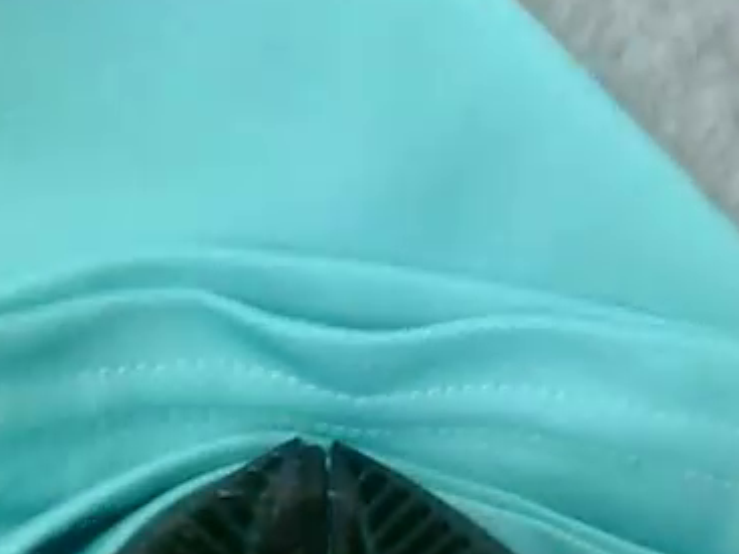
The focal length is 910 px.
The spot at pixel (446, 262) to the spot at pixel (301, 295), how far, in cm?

1.9 cm

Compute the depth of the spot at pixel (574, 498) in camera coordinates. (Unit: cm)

12.3 cm

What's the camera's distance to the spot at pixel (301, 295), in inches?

4.7 in

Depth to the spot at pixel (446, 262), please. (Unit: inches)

4.7 in

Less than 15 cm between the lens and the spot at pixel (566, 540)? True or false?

true

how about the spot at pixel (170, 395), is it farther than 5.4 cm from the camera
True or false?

true

